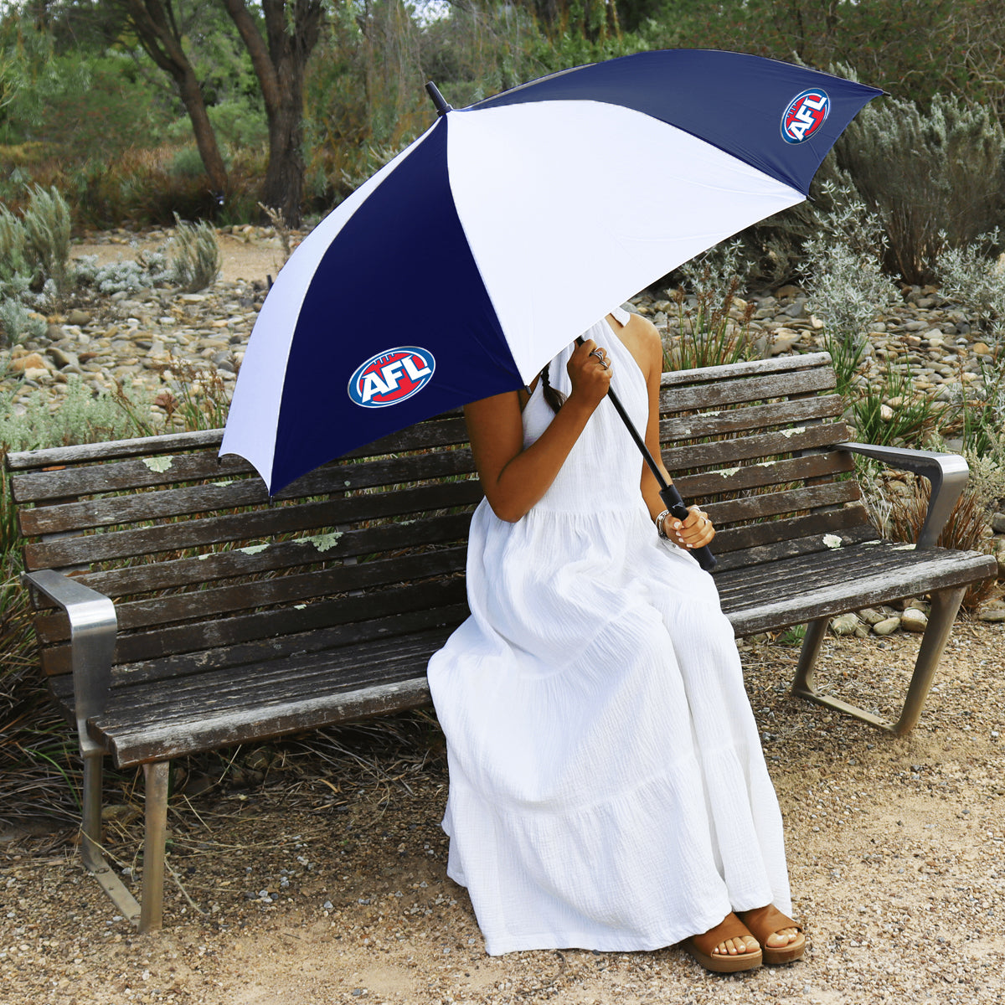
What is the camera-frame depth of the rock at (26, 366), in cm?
653.1
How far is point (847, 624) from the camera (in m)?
4.312
